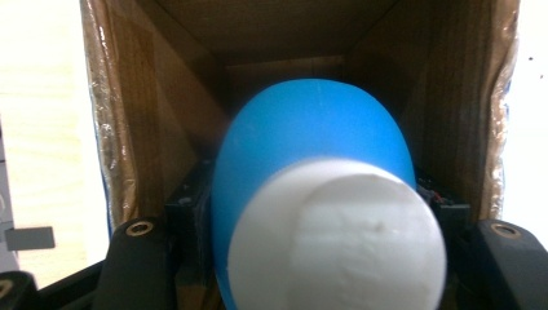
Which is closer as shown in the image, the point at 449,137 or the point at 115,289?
the point at 115,289

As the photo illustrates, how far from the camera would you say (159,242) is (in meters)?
0.06

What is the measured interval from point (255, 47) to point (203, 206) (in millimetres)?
126

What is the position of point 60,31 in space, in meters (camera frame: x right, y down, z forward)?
(-0.188, -0.109, 0.245)

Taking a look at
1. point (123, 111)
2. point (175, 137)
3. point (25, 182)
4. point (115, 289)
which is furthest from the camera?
point (25, 182)

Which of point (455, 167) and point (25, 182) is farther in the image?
point (25, 182)

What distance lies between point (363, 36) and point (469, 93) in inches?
4.05

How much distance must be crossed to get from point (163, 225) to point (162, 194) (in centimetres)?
1.5

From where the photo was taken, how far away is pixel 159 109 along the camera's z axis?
0.10 meters

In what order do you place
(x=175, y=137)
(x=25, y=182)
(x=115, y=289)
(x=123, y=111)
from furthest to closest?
1. (x=25, y=182)
2. (x=175, y=137)
3. (x=123, y=111)
4. (x=115, y=289)

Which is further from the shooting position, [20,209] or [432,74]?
[20,209]

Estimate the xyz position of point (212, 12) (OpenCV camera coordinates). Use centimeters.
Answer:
(-2.4, -5.6, 10.9)

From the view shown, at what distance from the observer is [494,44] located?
0.216 ft

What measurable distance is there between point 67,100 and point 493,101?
0.30 m

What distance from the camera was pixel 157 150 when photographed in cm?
9.1

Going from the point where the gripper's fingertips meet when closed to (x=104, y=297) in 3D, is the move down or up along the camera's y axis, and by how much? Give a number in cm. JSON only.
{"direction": "down", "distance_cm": 1.7}

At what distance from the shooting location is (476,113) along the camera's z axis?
7.1cm

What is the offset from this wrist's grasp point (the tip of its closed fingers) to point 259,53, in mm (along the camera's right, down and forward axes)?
(-20, -76, 76)

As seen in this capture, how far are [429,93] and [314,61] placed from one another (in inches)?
5.35

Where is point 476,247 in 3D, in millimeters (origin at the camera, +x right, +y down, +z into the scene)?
(45, 20, 61)

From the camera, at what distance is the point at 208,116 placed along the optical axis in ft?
0.51

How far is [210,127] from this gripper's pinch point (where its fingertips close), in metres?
0.07

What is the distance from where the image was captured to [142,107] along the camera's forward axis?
0.273 ft

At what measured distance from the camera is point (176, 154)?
9.3cm

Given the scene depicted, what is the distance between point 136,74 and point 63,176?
24.5 centimetres

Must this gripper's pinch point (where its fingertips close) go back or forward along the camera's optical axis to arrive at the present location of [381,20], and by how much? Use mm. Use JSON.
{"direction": "forward", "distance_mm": 20}

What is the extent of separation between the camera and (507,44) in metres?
0.07
